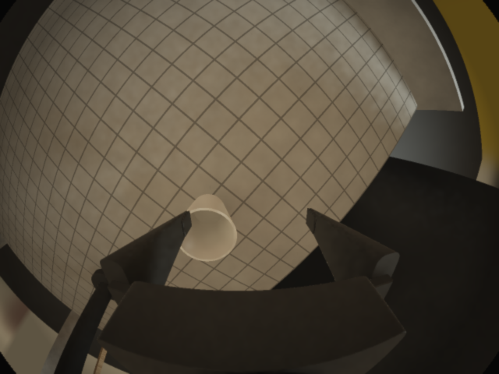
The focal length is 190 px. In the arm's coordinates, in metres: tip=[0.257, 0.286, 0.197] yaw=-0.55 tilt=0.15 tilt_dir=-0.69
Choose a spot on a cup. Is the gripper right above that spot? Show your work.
Cup: pixel (209, 230)
Spot straight below the gripper: (234, 180)
Error right in the picture ≈ -0.048 m
Error up in the picture ≈ -0.075 m
Picture right, in the arm's axes = (cos(yaw), sin(yaw)) = (cos(-0.55), sin(-0.55)) = (0.853, -0.523)
Picture up, in the arm's axes = (-sin(yaw), cos(yaw)) = (0.523, 0.853)
Move = error right * picture right + error up * picture up = -0.048 * (0.853, -0.523) + (-0.075) * (0.523, 0.853) = (-0.080, -0.039) m
Target = tip + move = (0.257, 0.286) + (-0.080, -0.039) = (0.177, 0.247) m
Distance to move = sqrt((-0.080)^2 + (-0.039)^2) = 0.089 m
Lined up (within 0.02 m)? 0.089 >= 0.02, so no
